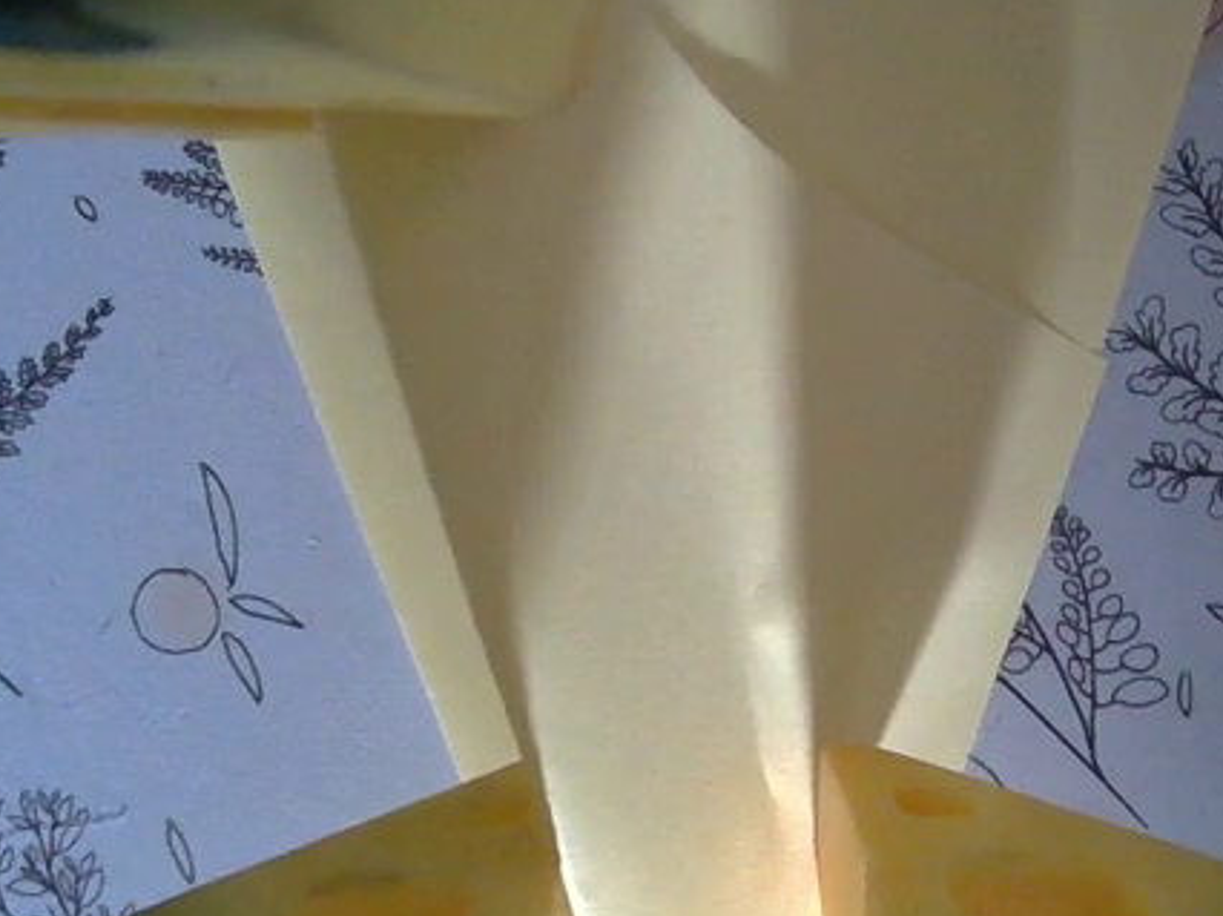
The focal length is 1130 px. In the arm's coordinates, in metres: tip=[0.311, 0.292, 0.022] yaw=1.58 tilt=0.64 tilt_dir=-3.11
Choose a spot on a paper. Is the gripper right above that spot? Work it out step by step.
Paper: pixel (176, 696)
Where the gripper would land: (712, 795)
Error right in the image ≈ -0.049 m
Error up in the image ≈ 0.009 m
Image right, in the arm's axes = (cos(yaw), sin(yaw)) = (cos(1.58), sin(1.58)) = (-0.009, 1.000)
Image up, in the arm's axes = (-sin(yaw), cos(yaw)) = (-1.000, -0.009)
Move = error right * image right + error up * image up = -0.049 * (-0.009, 1.000) + 0.009 * (-1.000, -0.009) = (-0.009, -0.049) m
New position = tip + move = (0.311, 0.292) + (-0.009, -0.049) = (0.302, 0.243) m
Length of the move = sqrt((-0.009)^2 + (-0.049)^2) = 0.050 m
Lined up (within 0.02 m)? 0.050 >= 0.02, so no
